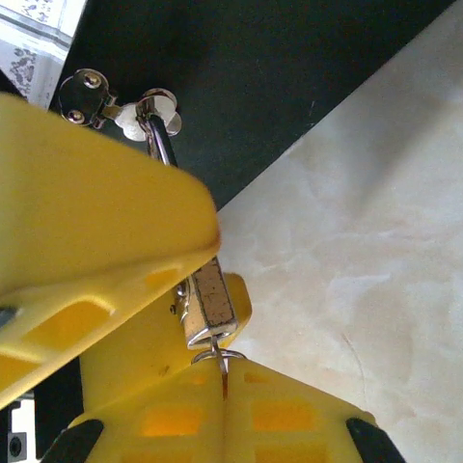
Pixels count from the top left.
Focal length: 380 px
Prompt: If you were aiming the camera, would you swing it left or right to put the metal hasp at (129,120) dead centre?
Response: Left

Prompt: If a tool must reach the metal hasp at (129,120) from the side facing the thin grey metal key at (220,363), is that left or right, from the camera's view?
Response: Right

